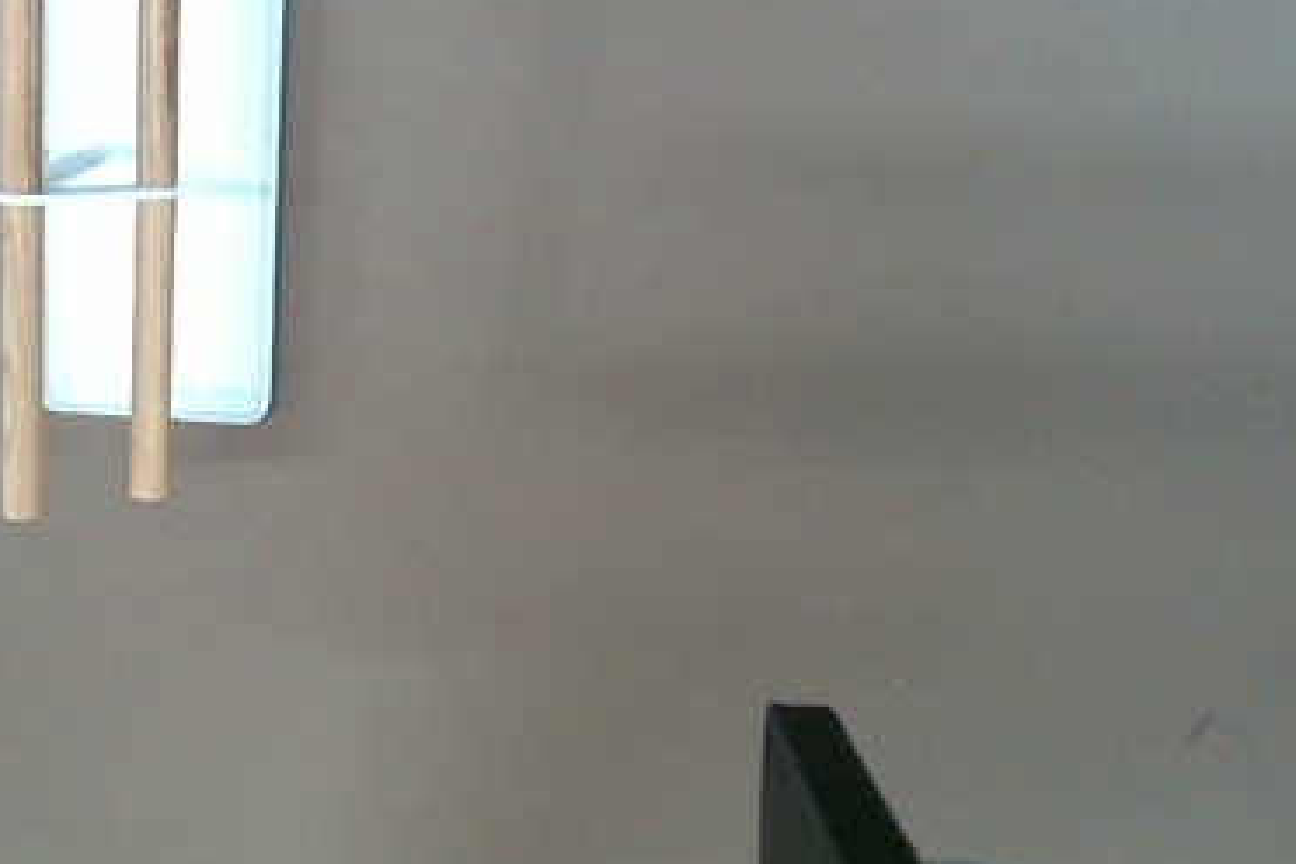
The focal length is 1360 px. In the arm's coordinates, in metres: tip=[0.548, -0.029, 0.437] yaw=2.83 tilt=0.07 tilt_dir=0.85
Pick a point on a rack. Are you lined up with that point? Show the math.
Rack: pixel (214, 141)
Spot straight below the gripper: (456, 263)
Error right in the picture ≈ -0.102 m
Error up in the picture ≈ 0.056 m
Picture right, in the arm's axes = (cos(yaw), sin(yaw)) = (cos(2.83), sin(2.83)) = (-0.952, 0.307)
Picture up, in the arm's axes = (-sin(yaw), cos(yaw)) = (-0.307, -0.952)
Move = error right × picture right + error up × picture up = -0.102 × (-0.952, 0.307) + 0.056 × (-0.307, -0.952) = (0.080, -0.085) m
Goal = tip + move = (0.548, -0.029) + (0.080, -0.085) = (0.628, -0.114) m
Length of the move = √(0.080² + (-0.085)²) = 0.117 m
Lined up (within 0.02 m)? 0.117 ≥ 0.02, so no
